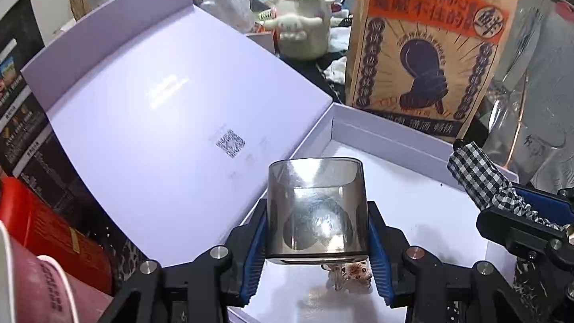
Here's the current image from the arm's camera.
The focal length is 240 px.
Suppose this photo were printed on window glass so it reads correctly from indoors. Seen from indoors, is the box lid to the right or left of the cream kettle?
Left
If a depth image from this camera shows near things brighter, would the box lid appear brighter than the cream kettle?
Yes
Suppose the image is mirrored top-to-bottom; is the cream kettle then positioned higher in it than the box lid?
No
